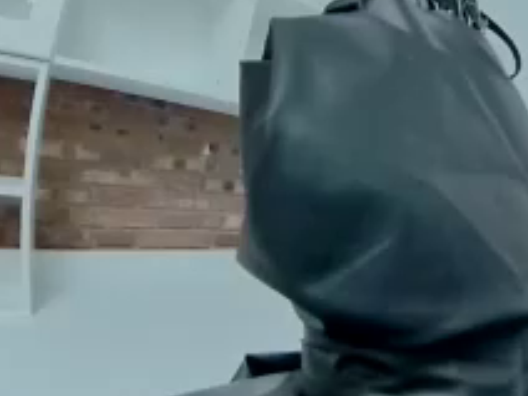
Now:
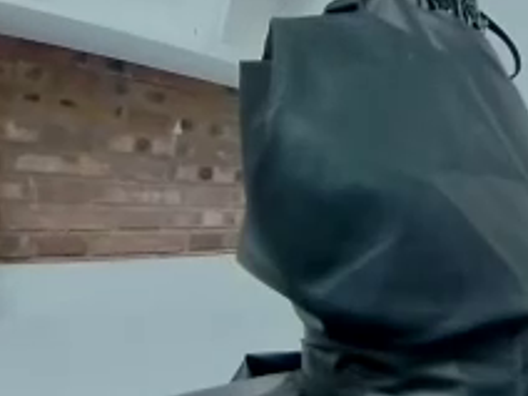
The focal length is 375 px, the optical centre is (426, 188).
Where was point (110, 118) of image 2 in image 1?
[155, 143]
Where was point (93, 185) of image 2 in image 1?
[141, 194]
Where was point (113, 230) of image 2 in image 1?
[155, 228]
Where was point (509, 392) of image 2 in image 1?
on the gripper
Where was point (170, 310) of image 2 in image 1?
[198, 288]
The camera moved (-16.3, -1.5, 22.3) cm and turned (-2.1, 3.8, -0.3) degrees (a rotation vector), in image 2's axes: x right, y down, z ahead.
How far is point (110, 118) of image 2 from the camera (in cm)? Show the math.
Same point in image 1: (155, 143)
Lens distortion: too large to triangulate
Estimated depth ~ 70.8 cm
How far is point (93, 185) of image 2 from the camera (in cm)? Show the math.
Same point in image 1: (141, 194)
Lens distortion: too large to triangulate
Estimated depth ~ 69.3 cm
